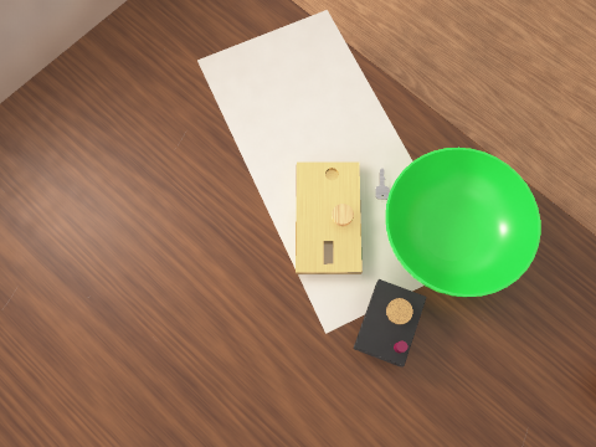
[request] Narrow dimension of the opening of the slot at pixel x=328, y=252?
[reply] About 0.013 m
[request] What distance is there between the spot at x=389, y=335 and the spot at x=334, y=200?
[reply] About 0.193 m
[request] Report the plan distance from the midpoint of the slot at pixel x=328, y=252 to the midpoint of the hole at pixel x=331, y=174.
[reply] About 0.110 m
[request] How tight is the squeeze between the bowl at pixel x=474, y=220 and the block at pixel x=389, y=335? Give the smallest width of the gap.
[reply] About 0.014 m
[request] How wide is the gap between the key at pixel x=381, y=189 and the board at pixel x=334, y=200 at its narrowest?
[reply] About 0.022 m
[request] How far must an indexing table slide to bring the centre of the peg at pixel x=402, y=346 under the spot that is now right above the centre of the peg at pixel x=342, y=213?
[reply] About 0.185 m
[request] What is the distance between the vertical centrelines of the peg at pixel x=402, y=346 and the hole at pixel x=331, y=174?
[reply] About 0.246 m
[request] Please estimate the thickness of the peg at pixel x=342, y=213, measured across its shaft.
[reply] About 0.028 m
